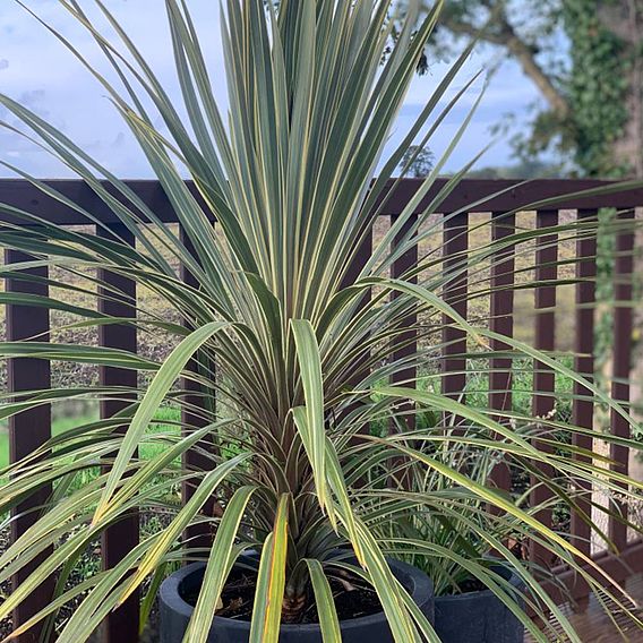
Report the longest visible dimension of the black plastic plant pot located at x=288, y=633.
1.3 ft
What's the biggest dimension of the pot rim located at x=303, y=627?
1.3 ft
